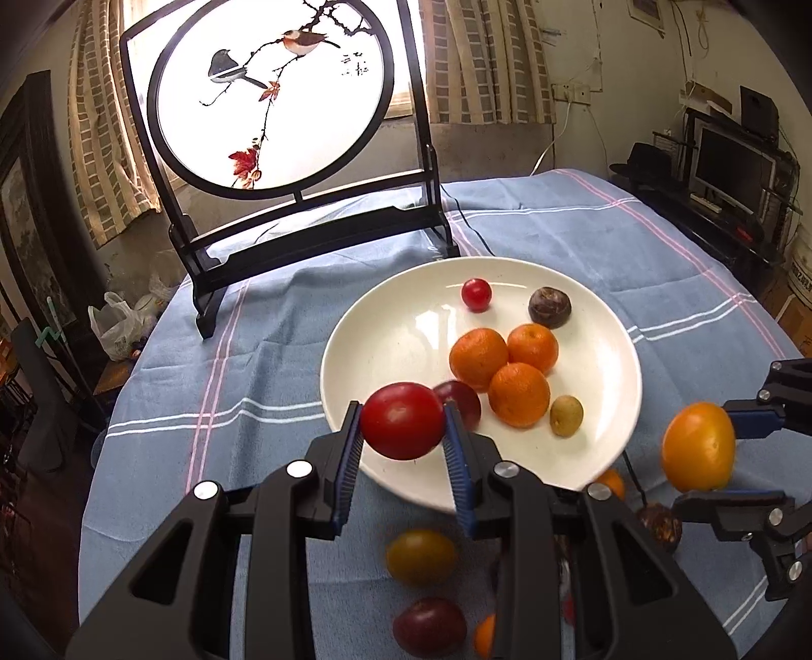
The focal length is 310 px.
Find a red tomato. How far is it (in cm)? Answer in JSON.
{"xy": [404, 421], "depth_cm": 10.2}
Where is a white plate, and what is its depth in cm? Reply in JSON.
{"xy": [401, 325], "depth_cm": 29.6}
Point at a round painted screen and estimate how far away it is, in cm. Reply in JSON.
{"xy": [269, 97], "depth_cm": 25.4}
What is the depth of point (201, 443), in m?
0.231
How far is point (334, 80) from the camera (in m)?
0.266
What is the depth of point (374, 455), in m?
0.191
